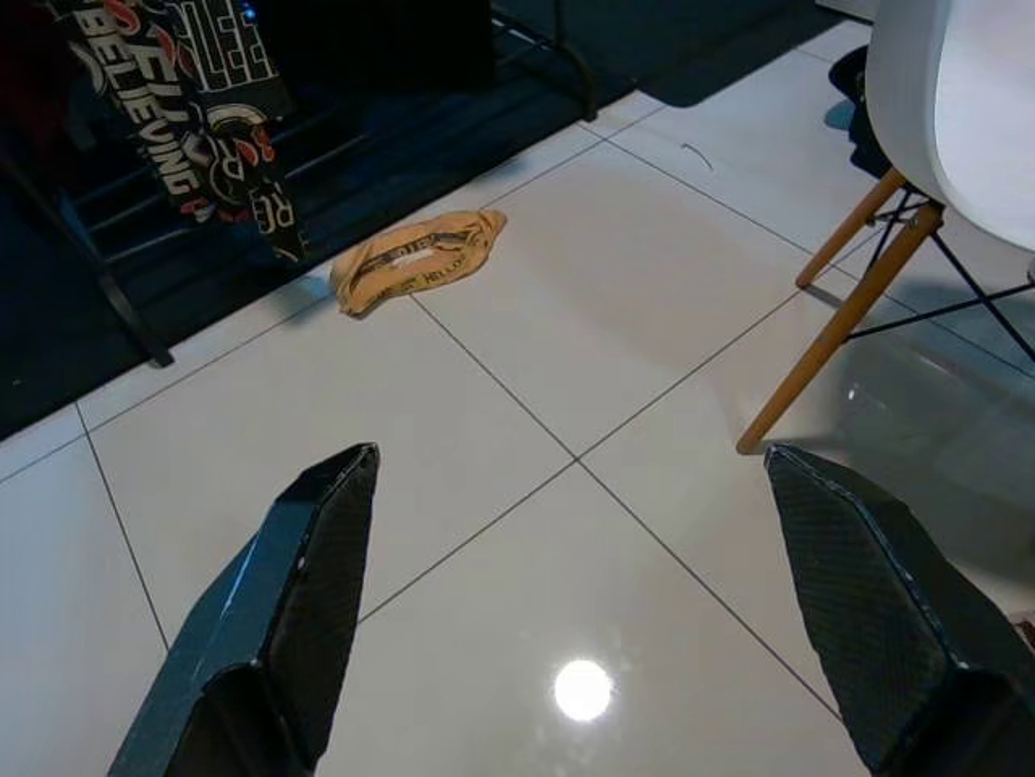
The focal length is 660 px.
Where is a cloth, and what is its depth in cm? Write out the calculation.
Pixel: (437, 251)
Edge pixels: (334, 289), (505, 224)
Span in the image = √((505 - 334)² + (289 - 224)²) = 183 px
Real span ≈ 34.7 cm
Distance from the camera = focal length × real span / span in the image = 660 × 34.7 / 183 = 125.1 cm
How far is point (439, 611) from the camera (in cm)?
83.8
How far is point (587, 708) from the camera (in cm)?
75.8
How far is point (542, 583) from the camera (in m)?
0.848
